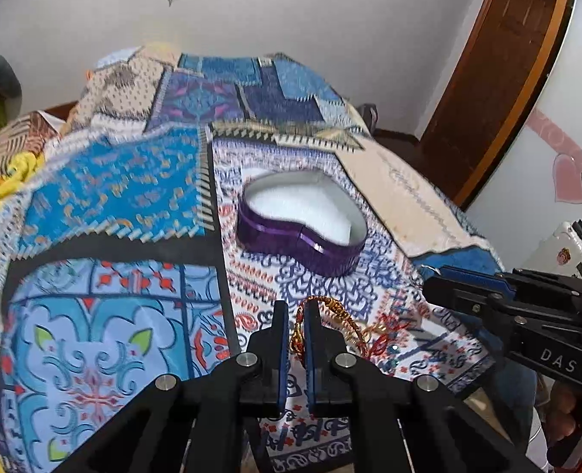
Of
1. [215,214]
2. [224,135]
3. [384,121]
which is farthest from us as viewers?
[384,121]

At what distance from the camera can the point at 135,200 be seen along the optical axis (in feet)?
0.70

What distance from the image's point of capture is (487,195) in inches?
38.96

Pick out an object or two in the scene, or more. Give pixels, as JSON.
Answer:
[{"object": "gold bangle", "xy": [342, 315]}]

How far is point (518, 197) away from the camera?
0.82 meters

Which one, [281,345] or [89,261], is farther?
[89,261]

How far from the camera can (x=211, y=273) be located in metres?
0.19

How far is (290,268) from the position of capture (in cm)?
19.4

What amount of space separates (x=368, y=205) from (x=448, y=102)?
2.04 m

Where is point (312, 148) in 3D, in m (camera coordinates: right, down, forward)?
(0.029, -0.121, 0.345)

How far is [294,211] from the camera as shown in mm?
207

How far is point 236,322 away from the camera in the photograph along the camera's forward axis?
166 millimetres

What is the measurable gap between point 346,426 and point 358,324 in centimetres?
7.2

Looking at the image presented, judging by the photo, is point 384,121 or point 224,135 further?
point 384,121

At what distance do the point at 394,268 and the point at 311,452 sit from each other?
6.39 inches

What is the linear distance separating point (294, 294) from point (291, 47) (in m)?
1.55

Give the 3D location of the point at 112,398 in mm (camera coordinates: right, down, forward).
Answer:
(-104, 92, 104)

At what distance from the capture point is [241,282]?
0.613 ft
